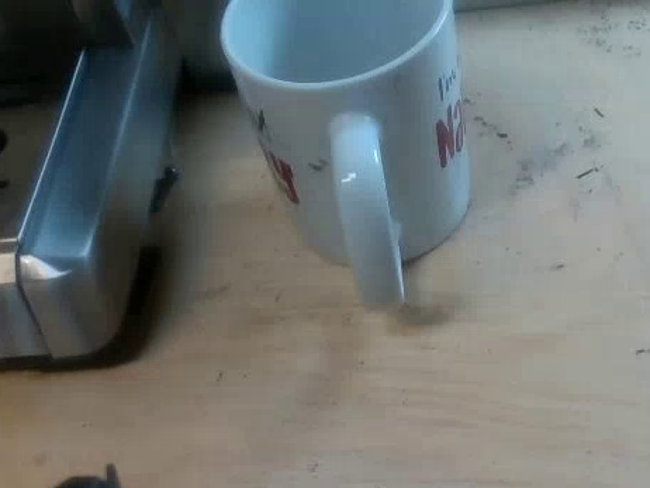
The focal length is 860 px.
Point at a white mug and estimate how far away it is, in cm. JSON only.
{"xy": [360, 127], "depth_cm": 28.3}
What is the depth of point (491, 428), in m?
0.307
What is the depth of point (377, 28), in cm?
34.1
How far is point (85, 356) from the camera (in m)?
0.355
